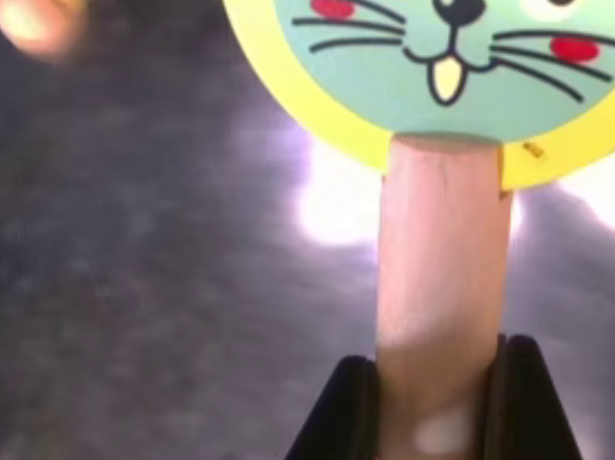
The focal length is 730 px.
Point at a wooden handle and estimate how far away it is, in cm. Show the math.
Position in the image: (445, 236)
Endpoints: (378, 334), (495, 344)
Apparent size = √((495 − 378)² + (344 − 334)²) = 117 px
Real size ≈ 1.4 cm
Distance = focal length × real size / apparent size = 730 × 1.4 / 117 = 8.7 cm
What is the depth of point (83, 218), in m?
0.26
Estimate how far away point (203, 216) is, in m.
0.26
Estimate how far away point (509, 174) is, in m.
0.09
